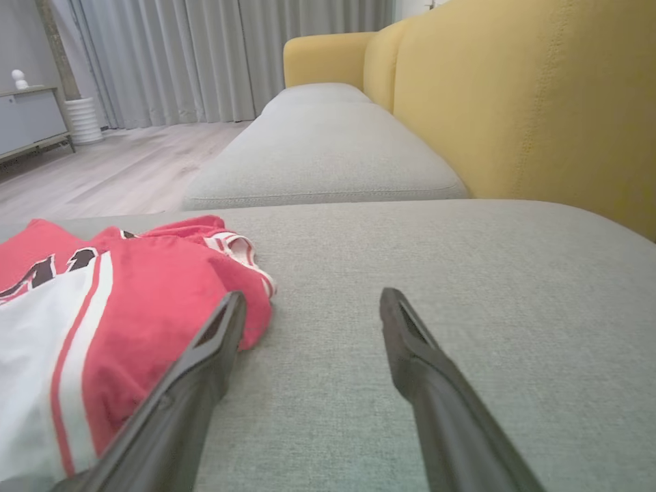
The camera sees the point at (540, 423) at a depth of 17.3 cm.
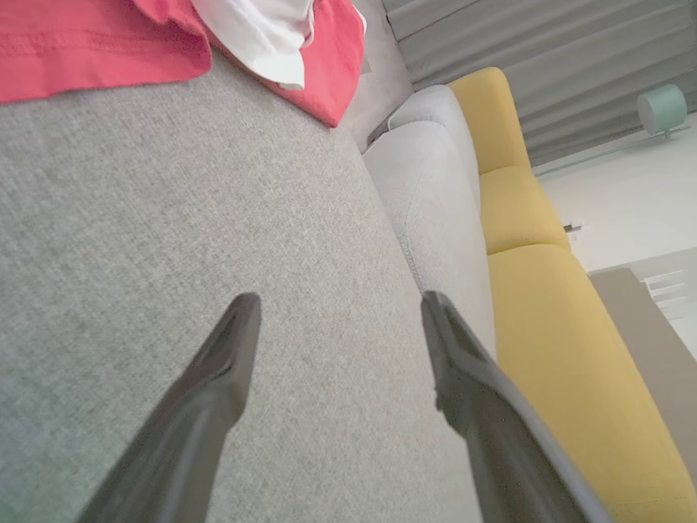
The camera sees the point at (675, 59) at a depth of 304.5 cm.
